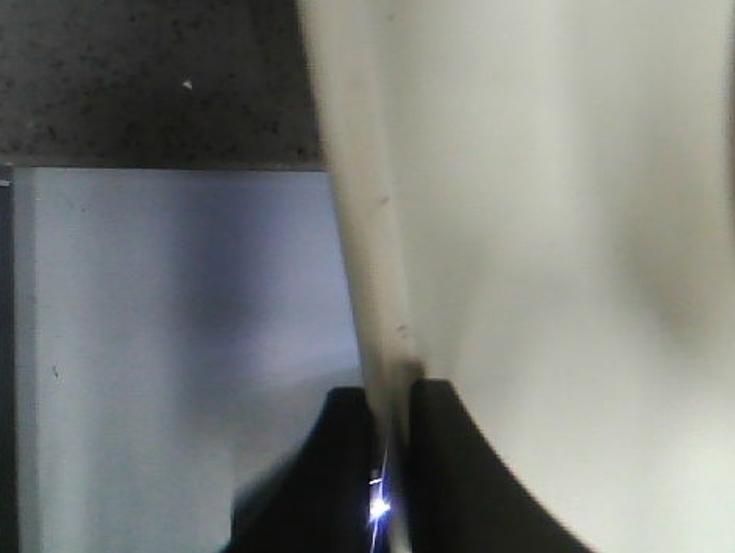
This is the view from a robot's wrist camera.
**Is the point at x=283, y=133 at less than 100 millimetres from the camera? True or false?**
False

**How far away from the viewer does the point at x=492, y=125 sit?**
About 122 millimetres

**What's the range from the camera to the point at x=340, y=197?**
About 124 millimetres

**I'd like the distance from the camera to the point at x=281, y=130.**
About 224 millimetres

